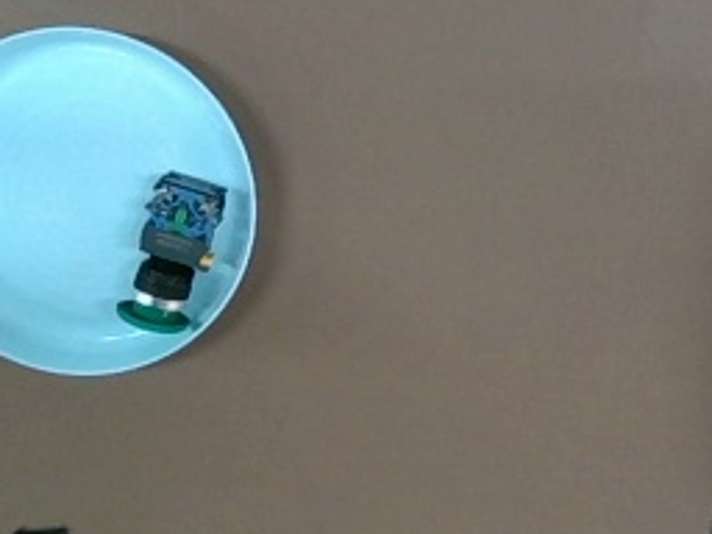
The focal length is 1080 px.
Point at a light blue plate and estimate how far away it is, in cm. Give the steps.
Pixel: (43, 143)
Opposite edges: (76, 29), (76, 374)
Span in pixels = 374 - 29 = 345 px
Actual span ≈ 18.3 cm
Depth = focal length · actual span / span in pixels = 1080 · 18.3 / 345 = 57.3 cm
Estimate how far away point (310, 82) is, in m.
0.569
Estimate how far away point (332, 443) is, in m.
0.598
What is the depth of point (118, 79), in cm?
56.5
